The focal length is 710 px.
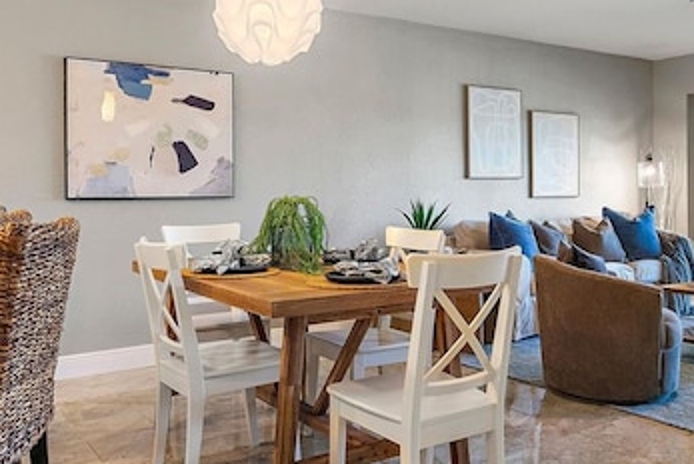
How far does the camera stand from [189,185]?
15.2 feet

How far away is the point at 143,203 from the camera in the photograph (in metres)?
4.54

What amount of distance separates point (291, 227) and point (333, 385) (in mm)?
734

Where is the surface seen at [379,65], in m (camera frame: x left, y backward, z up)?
(-0.25, -5.42, 1.28)

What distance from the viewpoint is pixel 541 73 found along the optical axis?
6.40 metres

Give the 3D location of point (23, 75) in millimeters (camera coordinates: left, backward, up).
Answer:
(1828, -4174, 894)

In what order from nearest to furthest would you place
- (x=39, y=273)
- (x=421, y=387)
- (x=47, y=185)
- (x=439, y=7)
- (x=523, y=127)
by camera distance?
(x=39, y=273) < (x=421, y=387) < (x=47, y=185) < (x=439, y=7) < (x=523, y=127)

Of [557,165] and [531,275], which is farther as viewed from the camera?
[557,165]

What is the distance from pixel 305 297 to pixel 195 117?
9.25 feet

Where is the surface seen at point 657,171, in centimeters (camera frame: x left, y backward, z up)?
(-316, -701, 62)

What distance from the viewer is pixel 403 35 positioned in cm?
554

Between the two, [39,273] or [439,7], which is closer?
[39,273]

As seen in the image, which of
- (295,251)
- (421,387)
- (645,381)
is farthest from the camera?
(645,381)

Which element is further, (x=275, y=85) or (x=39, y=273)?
(x=275, y=85)

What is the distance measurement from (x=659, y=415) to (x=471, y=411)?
165 cm

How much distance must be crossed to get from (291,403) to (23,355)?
1.04 m

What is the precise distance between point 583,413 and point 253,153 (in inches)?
107

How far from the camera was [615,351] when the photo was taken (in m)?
3.40

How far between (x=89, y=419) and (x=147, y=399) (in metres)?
0.36

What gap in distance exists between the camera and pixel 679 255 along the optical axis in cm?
604

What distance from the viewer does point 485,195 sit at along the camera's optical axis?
20.0 ft

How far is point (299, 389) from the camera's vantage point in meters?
2.33

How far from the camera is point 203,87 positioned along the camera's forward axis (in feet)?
15.2
